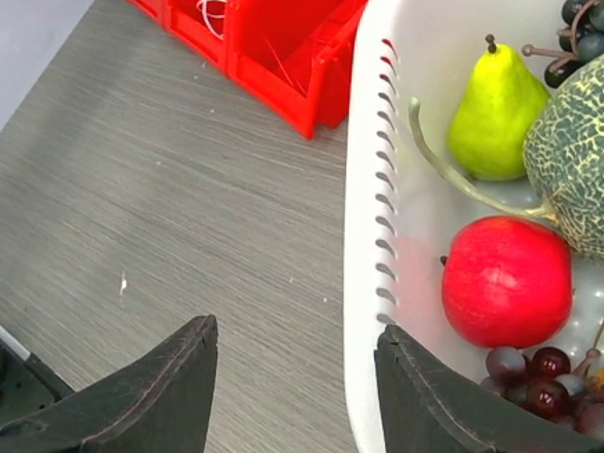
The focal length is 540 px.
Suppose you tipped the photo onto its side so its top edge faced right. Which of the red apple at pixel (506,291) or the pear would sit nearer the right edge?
the pear
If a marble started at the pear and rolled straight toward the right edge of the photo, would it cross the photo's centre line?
no
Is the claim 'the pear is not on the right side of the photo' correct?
no
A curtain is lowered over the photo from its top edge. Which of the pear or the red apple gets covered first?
the pear
